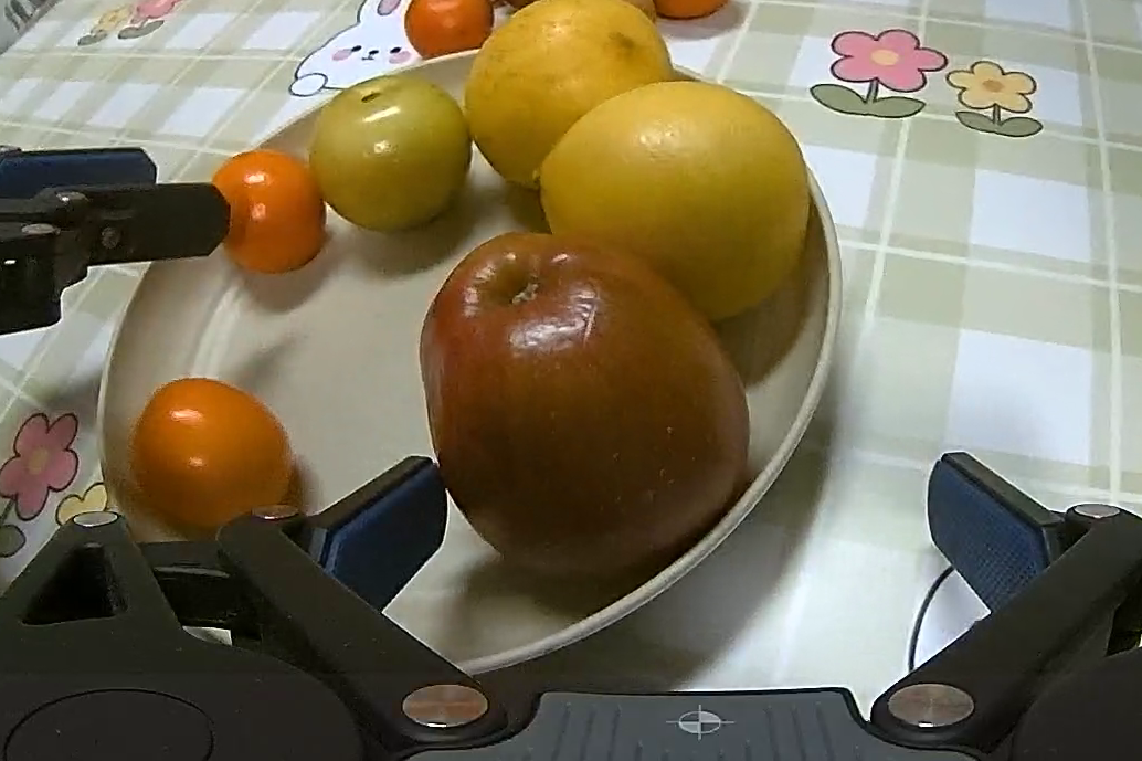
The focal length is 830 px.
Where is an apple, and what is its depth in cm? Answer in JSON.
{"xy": [583, 403], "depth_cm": 14.0}
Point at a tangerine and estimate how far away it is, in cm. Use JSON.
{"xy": [271, 193], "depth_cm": 21.7}
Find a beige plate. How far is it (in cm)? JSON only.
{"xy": [326, 338], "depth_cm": 22.3}
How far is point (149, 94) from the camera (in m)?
0.358
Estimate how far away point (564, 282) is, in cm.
15.1
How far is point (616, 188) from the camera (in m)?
0.185
